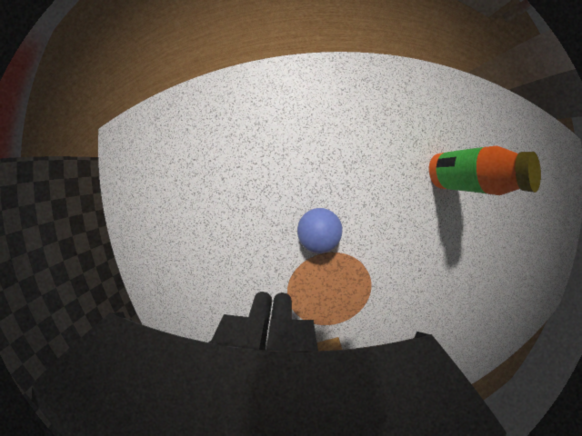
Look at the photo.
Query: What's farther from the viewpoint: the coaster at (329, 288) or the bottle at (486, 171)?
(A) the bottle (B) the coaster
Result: B
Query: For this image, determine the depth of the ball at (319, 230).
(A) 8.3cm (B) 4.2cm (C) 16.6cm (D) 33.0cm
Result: C
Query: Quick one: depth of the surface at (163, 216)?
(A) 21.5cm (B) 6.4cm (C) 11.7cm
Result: A
